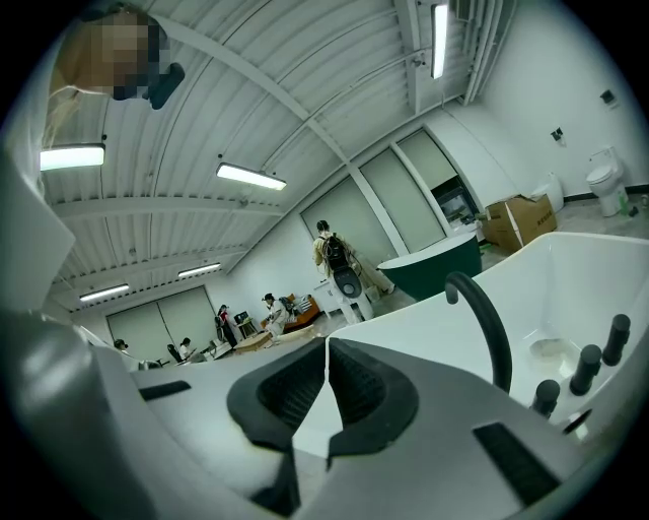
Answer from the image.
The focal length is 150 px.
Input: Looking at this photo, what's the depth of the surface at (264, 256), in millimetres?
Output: 4438 mm
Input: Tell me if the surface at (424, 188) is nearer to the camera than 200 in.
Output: Yes
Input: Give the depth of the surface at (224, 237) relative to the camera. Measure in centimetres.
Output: 341.8 cm
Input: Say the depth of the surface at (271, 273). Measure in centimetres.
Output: 440.5 cm
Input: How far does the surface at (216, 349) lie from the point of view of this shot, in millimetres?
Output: 3883 mm
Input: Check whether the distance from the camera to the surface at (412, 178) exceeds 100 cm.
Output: Yes
